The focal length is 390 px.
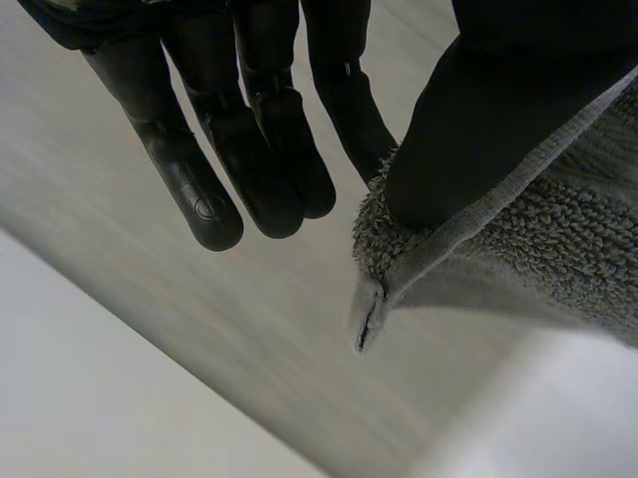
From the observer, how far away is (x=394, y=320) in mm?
539

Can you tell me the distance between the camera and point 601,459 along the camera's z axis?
1.222ft

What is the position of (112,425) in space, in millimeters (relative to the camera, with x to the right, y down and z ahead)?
(-288, 255, 537)

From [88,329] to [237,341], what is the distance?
0.207 meters

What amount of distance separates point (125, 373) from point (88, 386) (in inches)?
2.19

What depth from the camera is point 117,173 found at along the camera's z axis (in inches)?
21.80

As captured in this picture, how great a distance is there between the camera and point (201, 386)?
54.8cm

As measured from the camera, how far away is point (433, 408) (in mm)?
545

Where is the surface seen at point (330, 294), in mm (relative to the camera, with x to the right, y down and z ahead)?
(15, 72, 543)

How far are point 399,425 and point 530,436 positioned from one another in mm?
168

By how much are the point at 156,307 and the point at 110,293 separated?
72 millimetres

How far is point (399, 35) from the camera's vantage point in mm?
509

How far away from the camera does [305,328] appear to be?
0.550 metres

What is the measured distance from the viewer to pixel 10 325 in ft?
1.782

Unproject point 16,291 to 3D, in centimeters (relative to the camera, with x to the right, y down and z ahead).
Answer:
(-42.6, 6.9, 54.4)

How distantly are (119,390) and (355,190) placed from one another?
427 millimetres

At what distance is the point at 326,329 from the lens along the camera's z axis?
0.548 m

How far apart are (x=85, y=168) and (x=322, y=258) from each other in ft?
1.194
